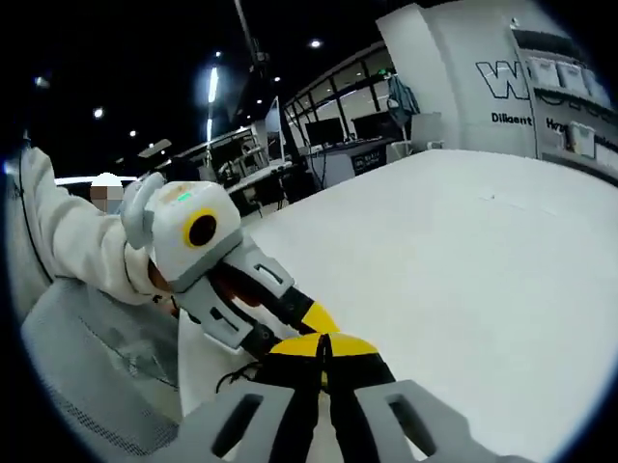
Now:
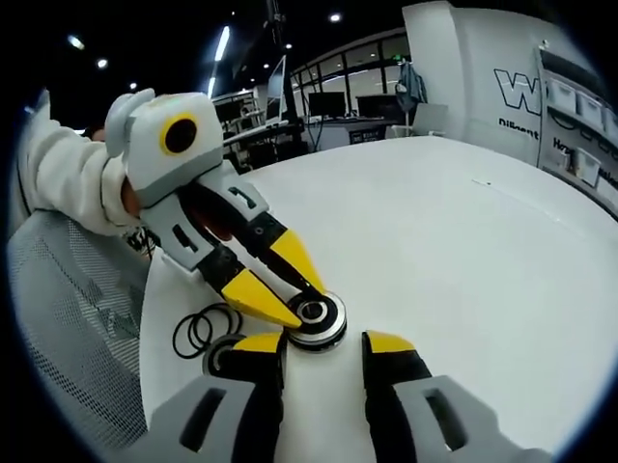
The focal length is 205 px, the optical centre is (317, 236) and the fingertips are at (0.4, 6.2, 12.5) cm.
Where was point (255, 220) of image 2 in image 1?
[284, 297]
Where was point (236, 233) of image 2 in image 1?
[265, 304]
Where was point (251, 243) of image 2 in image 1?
[283, 315]
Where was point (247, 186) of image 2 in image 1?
[271, 261]
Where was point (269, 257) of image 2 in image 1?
[301, 327]
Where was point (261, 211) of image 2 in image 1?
[288, 287]
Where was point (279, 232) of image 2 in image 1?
[308, 305]
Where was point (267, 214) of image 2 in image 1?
[294, 289]
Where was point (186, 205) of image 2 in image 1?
[216, 283]
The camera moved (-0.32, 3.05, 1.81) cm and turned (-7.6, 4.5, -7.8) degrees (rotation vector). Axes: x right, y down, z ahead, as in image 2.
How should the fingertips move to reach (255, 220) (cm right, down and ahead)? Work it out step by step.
Match in image 1: (284, 297)
Lens distortion: too large to triangulate
Depth by eye: about 13.4 cm
Right of the camera: about -4.2 cm
Down from the camera: about -1.1 cm
From the fingertips = (right, down, depth) - fingertips = (-4.2, -1.1, 13.4) - (0.4, 6.2, 12.5) = (-4.6, -7.3, 0.9) cm
Between the fingers? no
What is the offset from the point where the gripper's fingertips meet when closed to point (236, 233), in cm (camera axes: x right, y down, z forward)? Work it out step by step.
Match in image 1: (265, 304)
Lens distortion: too large to triangulate
Depth by eye: about 14.0 cm
Right of the camera: about -5.9 cm
Down from the camera: about -0.2 cm
From the fingertips = (right, down, depth) - fingertips = (-5.9, -0.2, 14.0) - (0.4, 6.2, 12.5) = (-6.3, -6.4, 1.5) cm
Between the fingers? no
